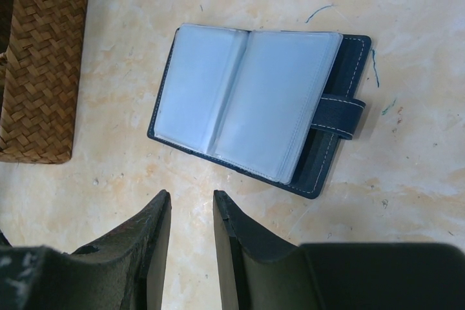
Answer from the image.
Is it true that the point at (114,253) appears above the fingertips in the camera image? No
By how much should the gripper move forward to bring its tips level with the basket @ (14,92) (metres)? Approx. 0.156 metres
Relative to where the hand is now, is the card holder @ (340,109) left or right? Right
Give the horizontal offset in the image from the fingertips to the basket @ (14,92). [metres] Left by 0.188 metres
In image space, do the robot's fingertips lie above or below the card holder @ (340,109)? Below
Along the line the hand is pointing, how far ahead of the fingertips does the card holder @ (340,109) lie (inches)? Approx. 1.6 inches
